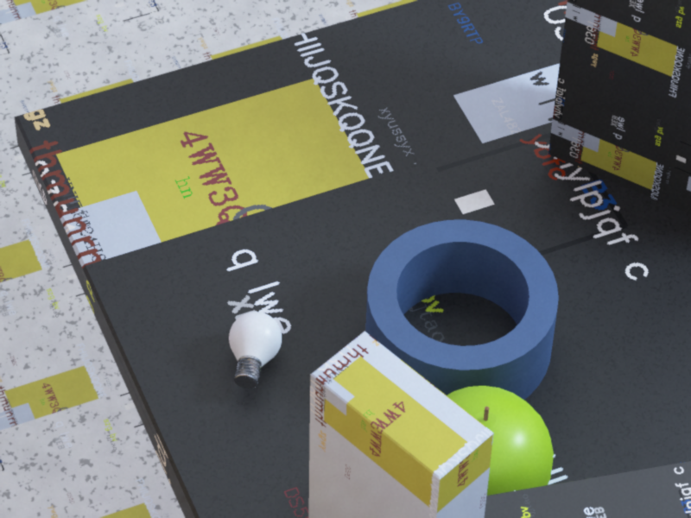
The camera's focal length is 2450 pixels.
**Which lies at a shorter distance from the camera: the spot at pixel (66,49) or the spot at pixel (119,201)?**
The spot at pixel (119,201)

**Does the gap between the lens and the bulb at (253,345) exceed 2.1 m?**
No

**dist the spot at pixel (66,49) to the spot at pixel (119,201)? Measure in meters. A rough figure will do.**
About 1.0 m

